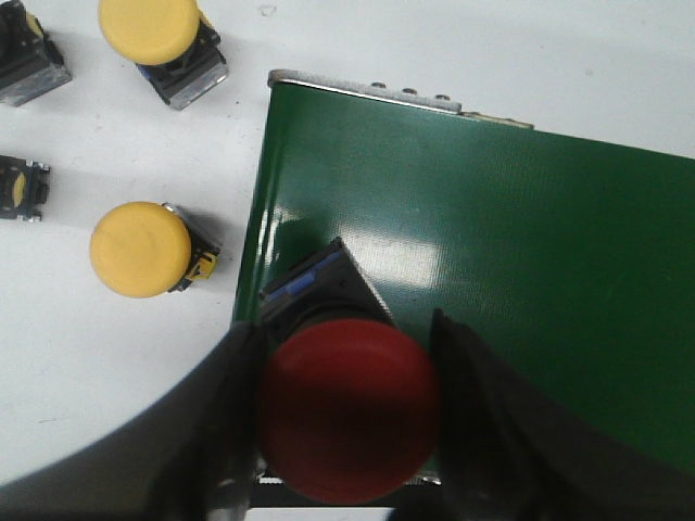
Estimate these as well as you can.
Query: How far does the red button located at (348, 407) lie from the point of view of this shot?
Result: The red button located at (348, 407) sits about 4.1 inches away.
Query: For the spot at pixel (93, 350) and the belt located at (521, 238), which is farther from the camera?
Result: The spot at pixel (93, 350) is the more distant one.
Query: Which is nearer to the camera, would you say: the spot at pixel (633, 37) or the spot at pixel (348, 257)?
Result: The spot at pixel (348, 257) is nearer.
Query: distance camera the spot at pixel (553, 270)
Result: Close to 9.0 inches.
Query: Camera distance of the spot at pixel (404, 377)?
Result: Approximately 4.2 inches.
Query: Answer this for the image: the spot at pixel (330, 106) closer to the camera than the spot at pixel (118, 103)? (yes/no)
Result: yes
